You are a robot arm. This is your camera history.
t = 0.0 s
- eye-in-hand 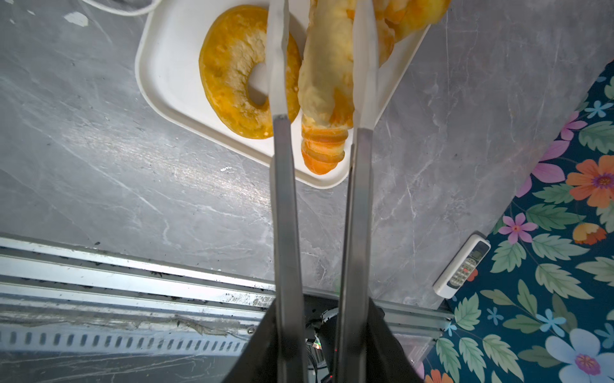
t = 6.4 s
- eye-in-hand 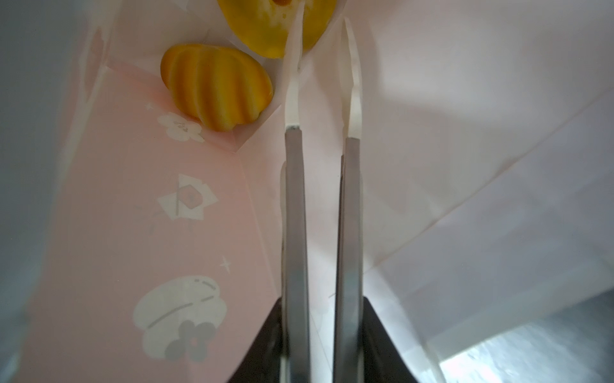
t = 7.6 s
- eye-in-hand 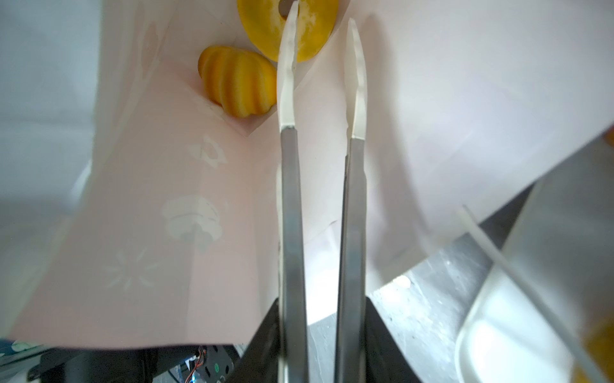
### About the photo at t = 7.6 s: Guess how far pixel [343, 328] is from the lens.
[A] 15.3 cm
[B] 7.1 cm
B

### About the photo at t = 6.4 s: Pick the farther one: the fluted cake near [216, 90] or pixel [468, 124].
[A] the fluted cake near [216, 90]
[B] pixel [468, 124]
A

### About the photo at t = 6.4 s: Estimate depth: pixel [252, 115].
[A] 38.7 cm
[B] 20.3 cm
B

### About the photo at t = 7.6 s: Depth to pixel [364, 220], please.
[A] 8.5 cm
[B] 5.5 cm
A

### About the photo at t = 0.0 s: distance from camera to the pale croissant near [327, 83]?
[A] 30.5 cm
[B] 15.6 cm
B

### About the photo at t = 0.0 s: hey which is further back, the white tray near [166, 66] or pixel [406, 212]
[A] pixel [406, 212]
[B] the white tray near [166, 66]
A

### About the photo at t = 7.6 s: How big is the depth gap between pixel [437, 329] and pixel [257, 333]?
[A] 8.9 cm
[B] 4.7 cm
A

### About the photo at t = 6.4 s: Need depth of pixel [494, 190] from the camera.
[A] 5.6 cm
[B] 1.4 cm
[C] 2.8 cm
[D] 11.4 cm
D

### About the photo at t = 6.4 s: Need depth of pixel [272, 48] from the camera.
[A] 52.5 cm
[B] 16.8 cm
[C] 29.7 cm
B

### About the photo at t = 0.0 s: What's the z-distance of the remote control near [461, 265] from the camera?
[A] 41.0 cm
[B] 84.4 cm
A

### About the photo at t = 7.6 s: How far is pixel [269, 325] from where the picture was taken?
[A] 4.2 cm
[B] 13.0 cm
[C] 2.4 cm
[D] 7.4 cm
D

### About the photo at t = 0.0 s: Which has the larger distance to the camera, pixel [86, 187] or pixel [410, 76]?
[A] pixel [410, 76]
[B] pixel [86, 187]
A

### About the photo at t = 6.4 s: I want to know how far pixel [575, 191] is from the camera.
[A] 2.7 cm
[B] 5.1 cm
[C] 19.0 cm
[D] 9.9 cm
D

